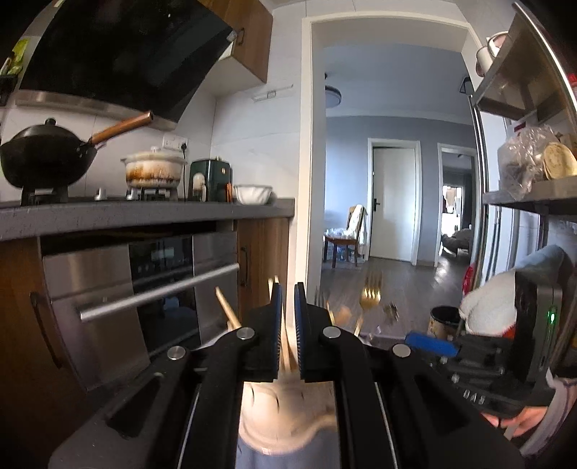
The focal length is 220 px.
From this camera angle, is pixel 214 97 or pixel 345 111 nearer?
pixel 214 97

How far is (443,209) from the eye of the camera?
133.43 inches

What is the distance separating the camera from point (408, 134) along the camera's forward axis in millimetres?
3076

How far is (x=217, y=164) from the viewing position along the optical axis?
1113 mm

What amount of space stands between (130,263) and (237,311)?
0.463 meters

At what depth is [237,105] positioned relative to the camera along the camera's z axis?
1203mm

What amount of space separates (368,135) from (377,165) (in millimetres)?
545

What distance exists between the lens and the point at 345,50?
179.4 centimetres

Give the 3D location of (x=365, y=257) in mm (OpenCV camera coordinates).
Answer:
(1325, 346, 3526)

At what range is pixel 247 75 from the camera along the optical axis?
100.9cm

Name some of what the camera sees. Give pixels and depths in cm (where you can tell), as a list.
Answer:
- chopstick jar (285, 411): 15.5 cm
- metal shelf rack (530, 188)

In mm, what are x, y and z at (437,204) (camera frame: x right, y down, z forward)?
(2508, -525, 3027)

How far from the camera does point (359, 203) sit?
356.0 cm

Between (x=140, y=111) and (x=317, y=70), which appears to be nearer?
(x=140, y=111)

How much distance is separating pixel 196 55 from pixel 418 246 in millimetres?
3774

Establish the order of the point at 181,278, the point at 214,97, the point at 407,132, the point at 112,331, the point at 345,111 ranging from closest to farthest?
the point at 112,331, the point at 181,278, the point at 214,97, the point at 407,132, the point at 345,111

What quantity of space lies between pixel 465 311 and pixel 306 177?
89.7cm

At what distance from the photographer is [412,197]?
333.1 centimetres
